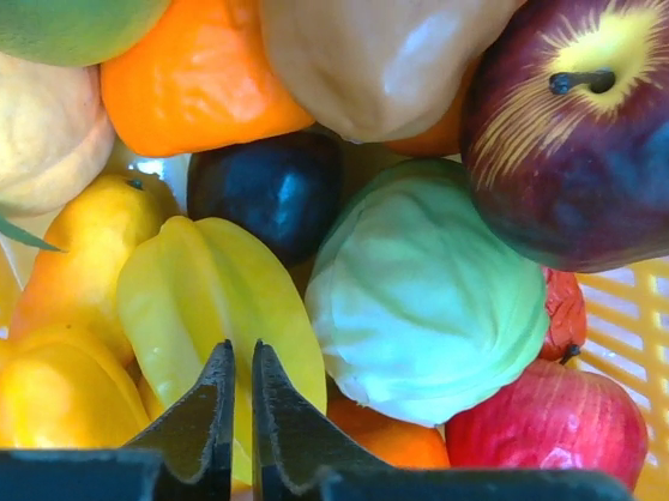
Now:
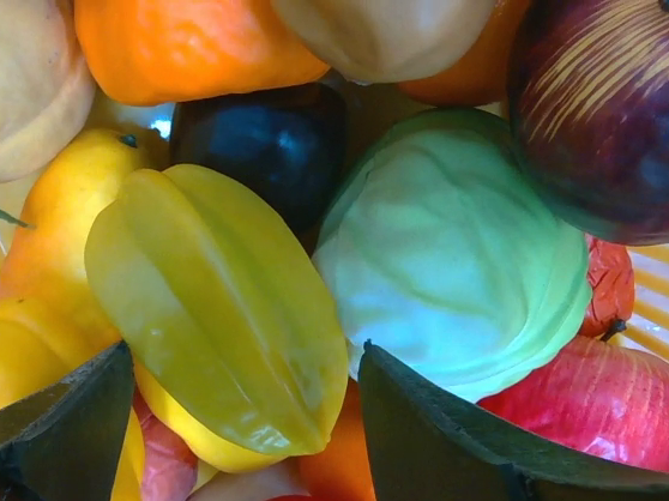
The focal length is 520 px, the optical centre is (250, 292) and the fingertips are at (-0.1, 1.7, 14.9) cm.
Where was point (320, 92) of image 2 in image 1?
[315, 140]
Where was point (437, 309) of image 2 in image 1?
[421, 330]
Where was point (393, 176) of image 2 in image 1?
[383, 215]
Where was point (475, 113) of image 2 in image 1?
[442, 164]
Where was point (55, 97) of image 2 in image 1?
[86, 136]
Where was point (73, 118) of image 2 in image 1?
[99, 155]
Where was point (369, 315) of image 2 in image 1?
[361, 335]
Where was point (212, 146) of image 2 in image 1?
[225, 191]
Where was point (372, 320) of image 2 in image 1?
[363, 339]
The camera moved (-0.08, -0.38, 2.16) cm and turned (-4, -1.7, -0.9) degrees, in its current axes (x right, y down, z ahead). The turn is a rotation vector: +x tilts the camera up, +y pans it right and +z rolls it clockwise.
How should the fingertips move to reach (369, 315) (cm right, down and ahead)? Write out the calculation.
Same point in image 1: (361, 335)
Lens distortion: small
Corrected for the turn = (361, 335) rotated by (4, 1.7, 0.9) degrees = (376, 301)
Parallax in y = 301 − 315 = -14 px
Pixels from centre = 301 − 292 = 9 px
Depth = (focal length × move down − pixels from centre × move ahead) / parallax = (520 × (-0.38) − 9 × 2.16) / (-14) = (-197.6 − 19.44) / (-14) = -217.04 / (-14) = 15.5 cm
Right of the camera = (x − centre x) × depth / focal length = (369 − 250) × 15.5 / 520 = 3.5 cm
Down from the camera = (y − centre y) × depth / focal length = (315 − 292) × 15.5 / 520 = 0.7 cm
Offset = (right, down, depth) − fingertips = (3.5, 0.7, 15.5) − (-0.1, 1.7, 14.9) = (3.6, -1.0, 0.6) cm
Would closing now pinch that exact spot? maybe
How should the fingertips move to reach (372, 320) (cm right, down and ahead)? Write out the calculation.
Same point in image 1: (363, 339)
Lens distortion: small
Corrected for the turn = (363, 339) rotated by (4, 1.7, 0.9) degrees = (378, 305)
Parallax in y = 305 − 320 = -15 px
Pixels from centre = 305 − 292 = 13 px
Depth = (focal length × move down − pixels from centre × move ahead) / parallax = (520 × (-0.38) − 13 × 2.16) / (-15) = (-197.6 − 28.08) / (-15) = -225.68 / (-15) = 15.0 cm
Right of the camera = (x − centre x) × depth / focal length = (372 − 250) × 15.0 / 520 = 3.5 cm
Down from the camera = (y − centre y) × depth / focal length = (320 − 292) × 15.0 / 520 = 0.8 cm
Offset = (right, down, depth) − fingertips = (3.5, 0.8, 15.0) − (-0.1, 1.7, 14.9) = (3.6, -0.9, 0.1) cm
Would closing now pinch that exact spot? maybe
